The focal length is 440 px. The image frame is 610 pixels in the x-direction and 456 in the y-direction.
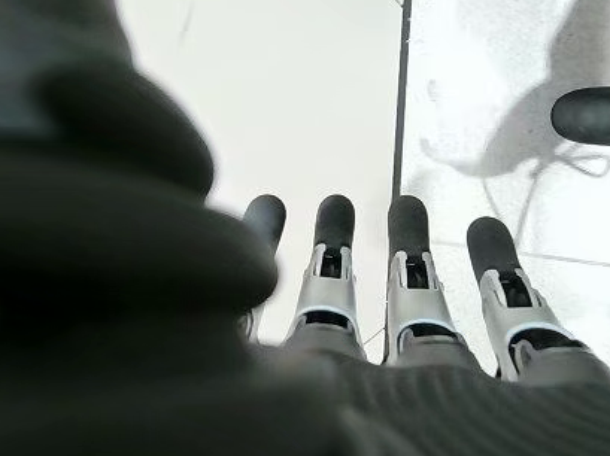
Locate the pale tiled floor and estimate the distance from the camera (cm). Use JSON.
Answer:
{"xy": [290, 21], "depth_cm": 33.8}

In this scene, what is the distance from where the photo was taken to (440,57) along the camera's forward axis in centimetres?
56.1

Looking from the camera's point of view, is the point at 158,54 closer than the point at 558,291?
Yes

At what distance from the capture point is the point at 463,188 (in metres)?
0.567

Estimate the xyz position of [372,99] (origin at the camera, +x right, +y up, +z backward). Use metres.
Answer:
(0.074, 0.141, -0.472)

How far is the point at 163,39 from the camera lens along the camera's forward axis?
24.6 centimetres

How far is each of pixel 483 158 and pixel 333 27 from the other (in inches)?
10.84

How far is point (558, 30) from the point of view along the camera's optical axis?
1.627ft

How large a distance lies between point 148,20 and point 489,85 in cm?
44.3

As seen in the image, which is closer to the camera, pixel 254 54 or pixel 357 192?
pixel 254 54

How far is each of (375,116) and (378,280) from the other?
0.192 metres

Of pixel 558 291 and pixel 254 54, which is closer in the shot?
pixel 254 54

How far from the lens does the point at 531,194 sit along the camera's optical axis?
0.530 meters

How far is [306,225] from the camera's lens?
15.32 inches

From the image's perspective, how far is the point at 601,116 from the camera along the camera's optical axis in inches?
18.03

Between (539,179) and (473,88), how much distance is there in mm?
140

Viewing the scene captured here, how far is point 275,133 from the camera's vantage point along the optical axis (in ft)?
1.107

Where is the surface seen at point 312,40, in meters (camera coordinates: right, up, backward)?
(0.007, 0.158, -0.366)
